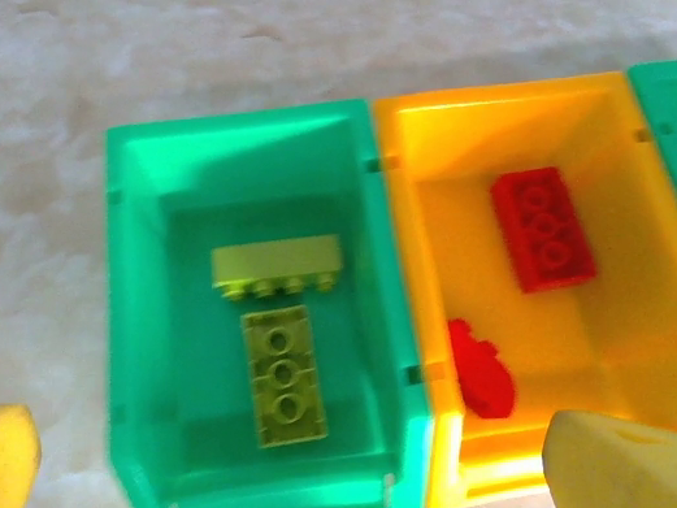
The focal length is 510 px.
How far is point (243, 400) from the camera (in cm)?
26.5
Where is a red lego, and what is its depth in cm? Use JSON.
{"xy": [545, 237], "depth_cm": 26.7}
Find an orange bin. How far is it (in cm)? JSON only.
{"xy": [616, 344], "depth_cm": 25.0}
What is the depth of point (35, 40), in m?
0.343
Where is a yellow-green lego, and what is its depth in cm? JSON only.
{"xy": [276, 334], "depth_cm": 25.8}
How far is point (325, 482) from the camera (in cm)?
21.4
